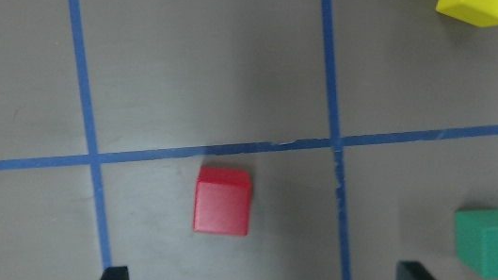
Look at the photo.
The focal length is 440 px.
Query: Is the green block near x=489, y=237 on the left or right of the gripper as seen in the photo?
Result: Right.
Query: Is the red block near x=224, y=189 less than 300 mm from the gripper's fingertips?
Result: Yep.
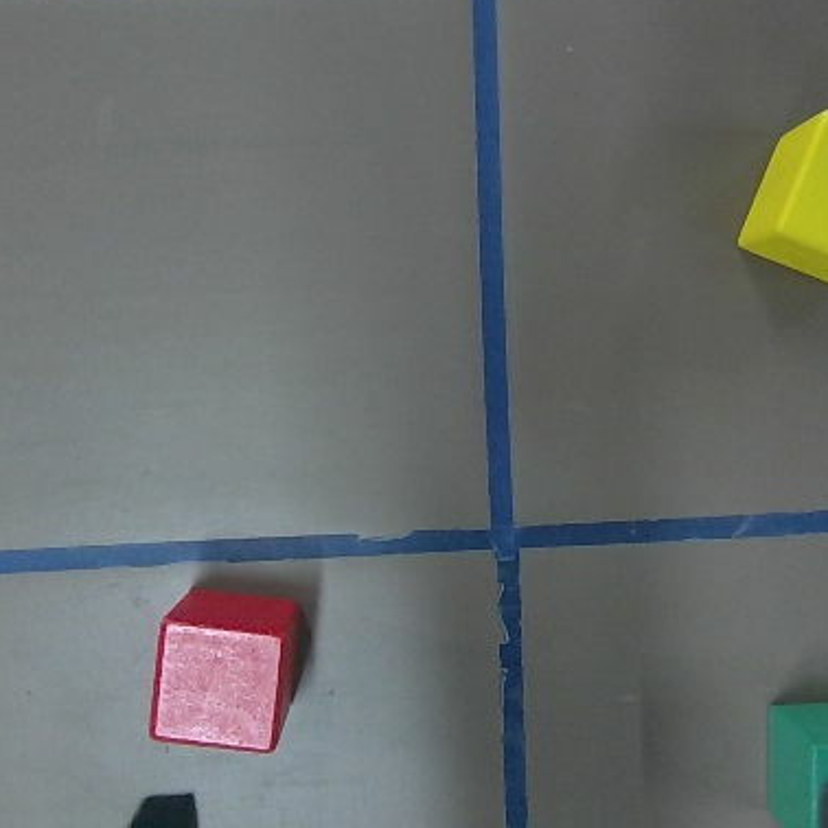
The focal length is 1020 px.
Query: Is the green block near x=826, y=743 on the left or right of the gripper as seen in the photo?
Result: Right.
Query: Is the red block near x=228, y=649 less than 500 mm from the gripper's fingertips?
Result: Yep.
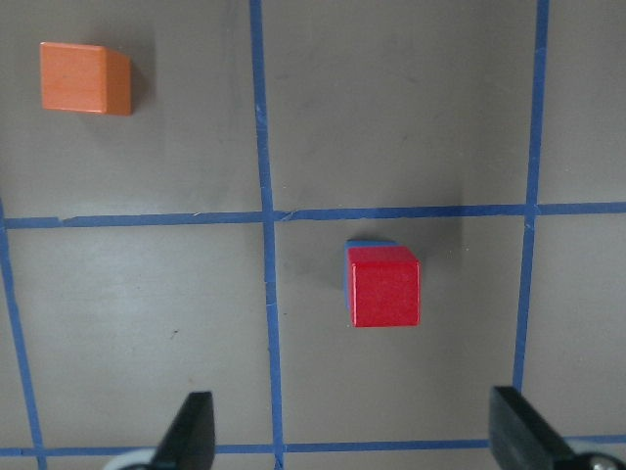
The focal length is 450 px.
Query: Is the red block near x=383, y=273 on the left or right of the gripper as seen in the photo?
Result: Right.
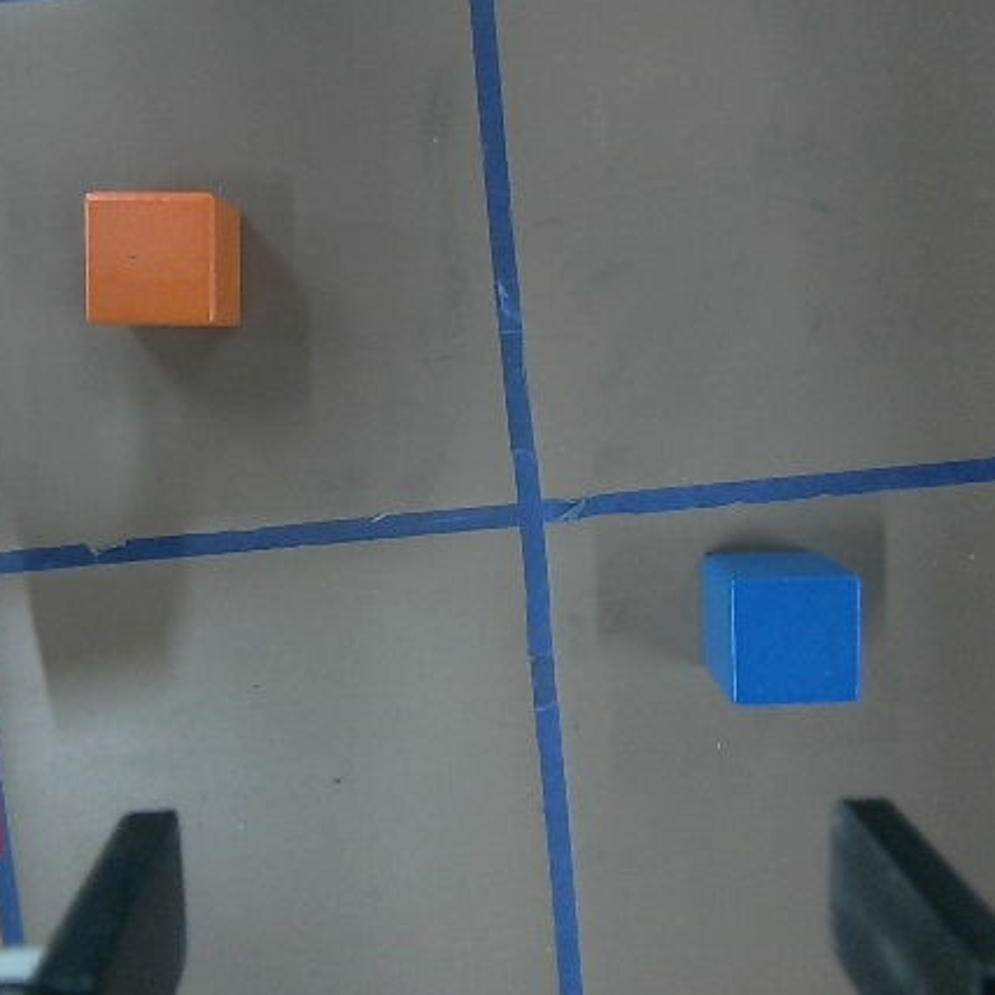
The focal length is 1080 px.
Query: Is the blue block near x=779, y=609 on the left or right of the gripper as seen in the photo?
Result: Right.
